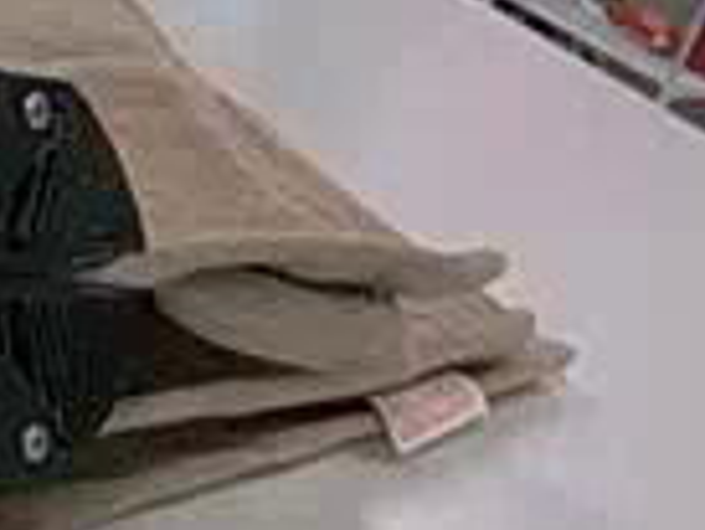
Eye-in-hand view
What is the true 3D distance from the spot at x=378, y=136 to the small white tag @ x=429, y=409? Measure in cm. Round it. 20 centimetres
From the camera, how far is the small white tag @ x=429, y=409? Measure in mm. 270 millimetres
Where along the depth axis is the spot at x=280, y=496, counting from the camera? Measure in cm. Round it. 25 centimetres
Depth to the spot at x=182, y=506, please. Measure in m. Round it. 0.24 metres
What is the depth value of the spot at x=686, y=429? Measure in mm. 303 millimetres
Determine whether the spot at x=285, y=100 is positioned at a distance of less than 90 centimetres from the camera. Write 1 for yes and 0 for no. 1
